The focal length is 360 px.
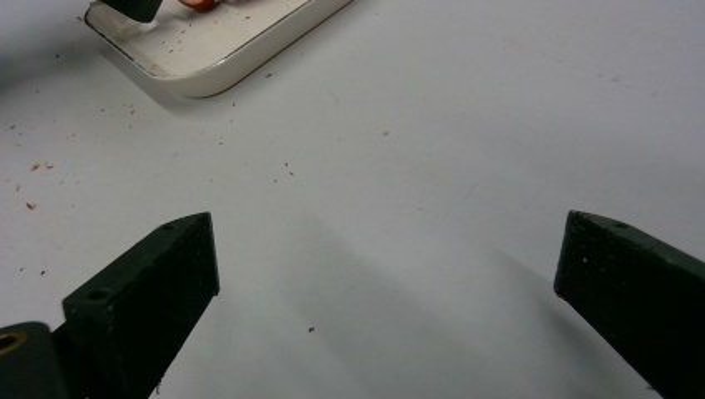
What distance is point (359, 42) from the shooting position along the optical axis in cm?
19.5

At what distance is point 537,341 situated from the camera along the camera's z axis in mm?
100

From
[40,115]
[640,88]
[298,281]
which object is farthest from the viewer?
[40,115]

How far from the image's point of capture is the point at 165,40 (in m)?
0.228

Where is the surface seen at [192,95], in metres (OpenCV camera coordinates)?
(-0.082, -0.053, 0.186)

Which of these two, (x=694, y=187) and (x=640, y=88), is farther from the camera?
(x=640, y=88)

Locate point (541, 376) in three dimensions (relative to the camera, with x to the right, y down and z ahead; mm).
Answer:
(50, 47, 95)

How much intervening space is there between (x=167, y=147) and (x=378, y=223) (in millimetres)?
114

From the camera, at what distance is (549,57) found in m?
0.162

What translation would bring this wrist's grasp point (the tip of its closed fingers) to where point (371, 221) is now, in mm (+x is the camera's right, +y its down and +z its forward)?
(-2, 2, 19)

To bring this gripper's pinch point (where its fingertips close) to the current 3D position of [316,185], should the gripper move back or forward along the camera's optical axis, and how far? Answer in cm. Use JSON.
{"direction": "forward", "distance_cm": 3.2}

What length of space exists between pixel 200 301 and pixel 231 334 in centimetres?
4.0

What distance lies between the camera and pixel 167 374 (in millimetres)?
114

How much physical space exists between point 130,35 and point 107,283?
244mm

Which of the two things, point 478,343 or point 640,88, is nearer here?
point 478,343

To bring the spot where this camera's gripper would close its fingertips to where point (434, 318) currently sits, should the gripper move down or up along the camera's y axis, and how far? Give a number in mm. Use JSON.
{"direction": "down", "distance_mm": 29}

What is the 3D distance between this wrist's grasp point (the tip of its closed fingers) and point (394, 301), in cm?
2.6

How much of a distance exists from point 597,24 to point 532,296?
14.2cm

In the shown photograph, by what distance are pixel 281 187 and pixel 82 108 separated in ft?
0.483

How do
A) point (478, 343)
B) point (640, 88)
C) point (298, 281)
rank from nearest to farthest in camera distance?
point (478, 343), point (298, 281), point (640, 88)

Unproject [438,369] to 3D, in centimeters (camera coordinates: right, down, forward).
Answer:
(2.4, 4.8, 10.0)

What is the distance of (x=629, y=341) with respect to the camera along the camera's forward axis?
2.73 inches

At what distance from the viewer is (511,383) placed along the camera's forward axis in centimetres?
9.6

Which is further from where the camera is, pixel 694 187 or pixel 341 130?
pixel 341 130

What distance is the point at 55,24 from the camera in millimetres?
280

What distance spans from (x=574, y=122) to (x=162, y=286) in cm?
15.0

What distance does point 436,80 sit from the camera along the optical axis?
167mm
